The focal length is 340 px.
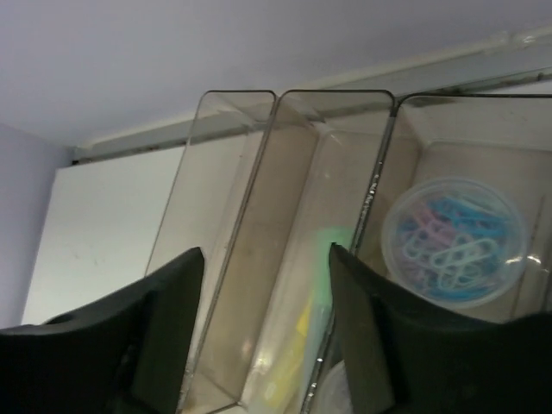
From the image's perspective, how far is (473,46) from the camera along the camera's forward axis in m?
0.211

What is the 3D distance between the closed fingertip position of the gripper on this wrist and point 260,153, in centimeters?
8.6

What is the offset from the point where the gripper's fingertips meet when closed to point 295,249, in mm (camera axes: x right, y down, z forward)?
(18, 10, 102)

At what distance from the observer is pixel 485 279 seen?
145 mm

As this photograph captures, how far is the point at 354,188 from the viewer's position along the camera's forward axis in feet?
0.774

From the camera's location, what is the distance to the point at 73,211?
49.8 cm

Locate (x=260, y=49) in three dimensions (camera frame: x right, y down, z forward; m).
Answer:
(-0.013, -0.122, 0.258)

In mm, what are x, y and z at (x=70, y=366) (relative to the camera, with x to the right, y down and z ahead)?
(-33, 25, 54)

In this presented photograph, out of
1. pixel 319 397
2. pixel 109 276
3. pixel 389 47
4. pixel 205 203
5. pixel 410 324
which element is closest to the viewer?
pixel 410 324

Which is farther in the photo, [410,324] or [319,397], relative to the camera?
[319,397]

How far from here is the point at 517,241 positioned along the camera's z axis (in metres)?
0.139

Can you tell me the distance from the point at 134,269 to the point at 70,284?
150mm

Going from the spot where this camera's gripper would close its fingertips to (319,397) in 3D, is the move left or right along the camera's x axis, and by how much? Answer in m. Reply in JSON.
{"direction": "right", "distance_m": 0.026}

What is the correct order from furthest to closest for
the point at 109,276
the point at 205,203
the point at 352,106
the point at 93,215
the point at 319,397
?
the point at 93,215, the point at 109,276, the point at 205,203, the point at 352,106, the point at 319,397

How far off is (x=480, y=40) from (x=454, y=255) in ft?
0.476

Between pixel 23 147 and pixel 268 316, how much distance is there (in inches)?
19.96

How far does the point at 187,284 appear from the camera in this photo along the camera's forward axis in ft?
0.396

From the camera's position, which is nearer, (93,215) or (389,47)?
(389,47)

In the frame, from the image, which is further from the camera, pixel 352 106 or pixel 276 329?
pixel 276 329

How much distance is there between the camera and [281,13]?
0.716ft

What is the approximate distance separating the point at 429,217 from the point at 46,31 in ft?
1.052

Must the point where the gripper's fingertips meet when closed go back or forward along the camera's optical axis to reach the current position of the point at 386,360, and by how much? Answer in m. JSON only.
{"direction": "back", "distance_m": 0.080}

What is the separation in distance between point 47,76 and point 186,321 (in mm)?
358

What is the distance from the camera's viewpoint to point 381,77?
24.4cm

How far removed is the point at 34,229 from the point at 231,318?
1.560 ft

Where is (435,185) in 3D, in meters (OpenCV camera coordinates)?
(0.076, -0.012, 0.163)

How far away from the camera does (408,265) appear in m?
0.166
